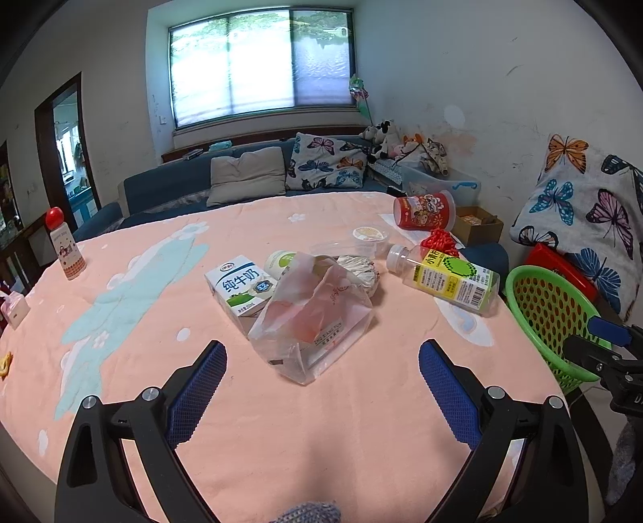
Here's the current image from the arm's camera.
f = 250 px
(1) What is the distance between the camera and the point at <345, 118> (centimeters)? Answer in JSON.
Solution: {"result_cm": 229.0}
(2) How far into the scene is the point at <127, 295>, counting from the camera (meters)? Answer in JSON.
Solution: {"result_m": 0.343}
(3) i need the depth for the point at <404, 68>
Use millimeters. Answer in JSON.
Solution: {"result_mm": 1331}
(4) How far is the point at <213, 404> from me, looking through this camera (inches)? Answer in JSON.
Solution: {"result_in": 7.9}
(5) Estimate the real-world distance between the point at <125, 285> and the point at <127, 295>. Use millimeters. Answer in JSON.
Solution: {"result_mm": 42}
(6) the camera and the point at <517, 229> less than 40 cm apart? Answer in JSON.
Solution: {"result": false}
